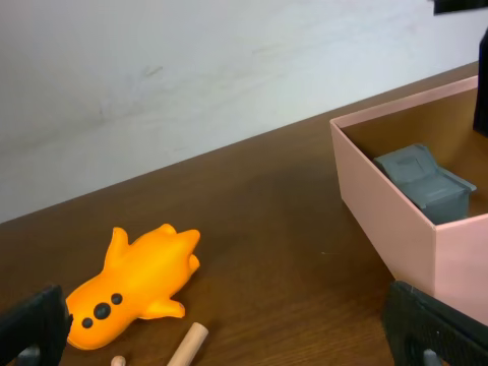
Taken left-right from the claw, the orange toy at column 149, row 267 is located 2.9 in left.
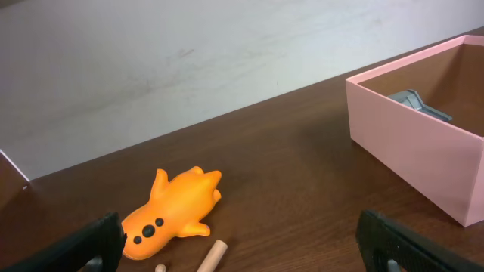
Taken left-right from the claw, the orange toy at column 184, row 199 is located 2.9 in left.
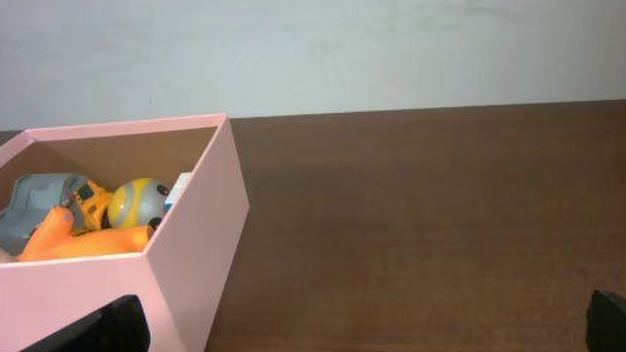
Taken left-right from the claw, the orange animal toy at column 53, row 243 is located 8.0 in left.
